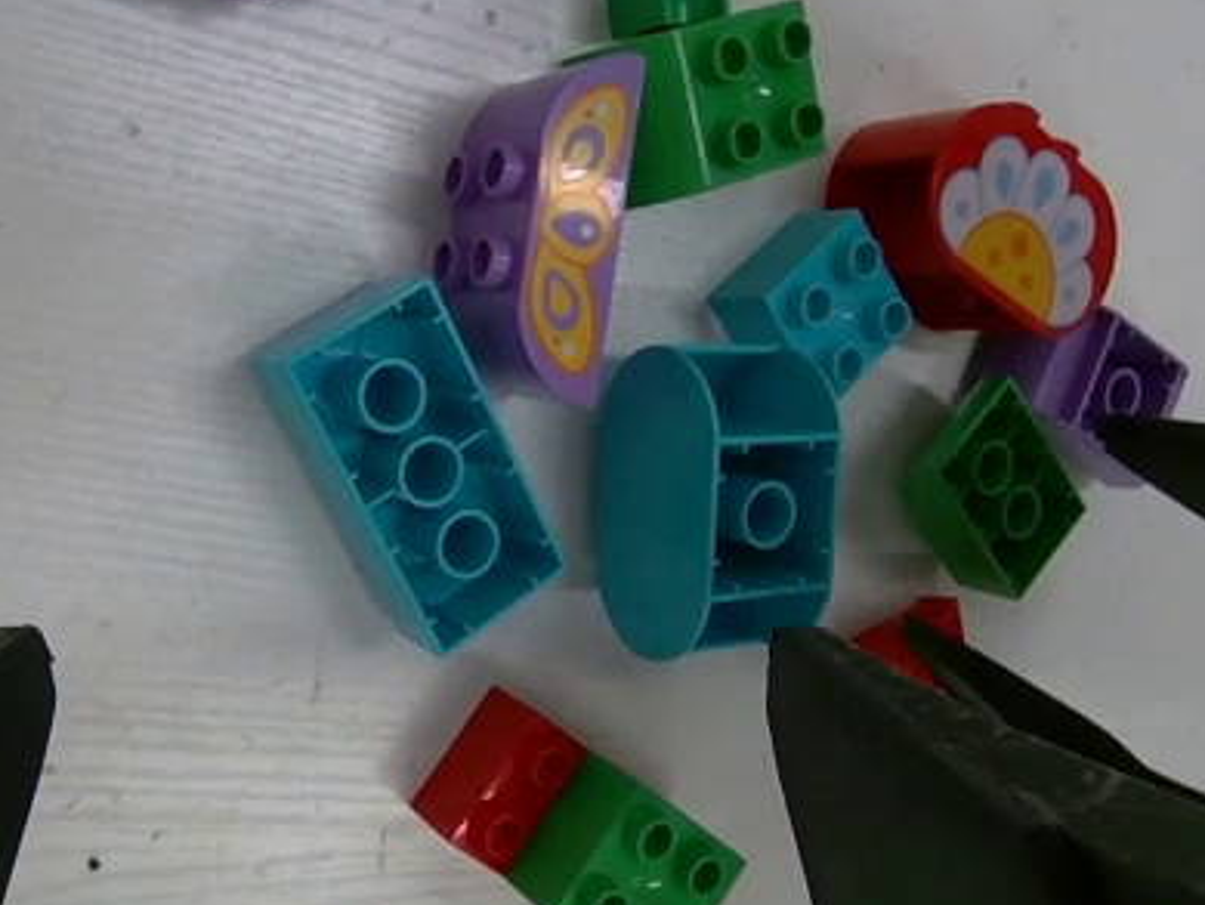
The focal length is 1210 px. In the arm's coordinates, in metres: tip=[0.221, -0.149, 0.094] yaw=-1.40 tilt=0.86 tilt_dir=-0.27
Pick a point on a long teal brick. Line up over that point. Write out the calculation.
Long teal brick: at (409, 464)
Spot straight below the gripper: (212, 553)
Gap right in the picture ≈ 0.033 m
Gap up in the picture ≈ 0.017 m
Picture right, in the arm's axes = (cos(yaw), sin(yaw)) = (cos(-1.40), sin(-1.40)) = (0.170, -0.985)
Picture up, in the arm's axes = (-sin(yaw), cos(yaw)) = (0.985, 0.170)
Move = gap right × picture right + gap up × picture up = 0.033 × (0.170, -0.985) + 0.017 × (0.985, 0.170) = (0.022, -0.030) m
Target = tip + move = (0.221, -0.149) + (0.022, -0.030) = (0.243, -0.179) m
Length of the move = √(0.022² + (-0.030)²) = 0.037 m
Lined up before the move (within 0.02 m)? 0.037 ≥ 0.02, so no
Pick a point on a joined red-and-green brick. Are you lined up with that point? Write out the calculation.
Joined red-and-green brick: at (588, 829)
Spot straight below the gripper: (212, 553)
Gap right in the picture ≈ 0.065 m
Gap up in the picture ≈ -0.055 m
Picture right, in the arm's axes = (cos(yaw), sin(yaw)) = (cos(-1.40), sin(-1.40)) = (0.170, -0.985)
Picture up, in the arm's axes = (-sin(yaw), cos(yaw)) = (0.985, 0.170)
Move = gap right × picture right + gap up × picture up = 0.065 × (0.170, -0.985) + (-0.055) × (0.985, 0.170) = (-0.043, -0.073) m
Target = tip + move = (0.221, -0.149) + (-0.043, -0.073) = (0.178, -0.222) m
Length of the move = √((-0.043)² + (-0.073)²) = 0.085 m
Lined up (within 0.02 m)? 0.085 ≥ 0.02, so no
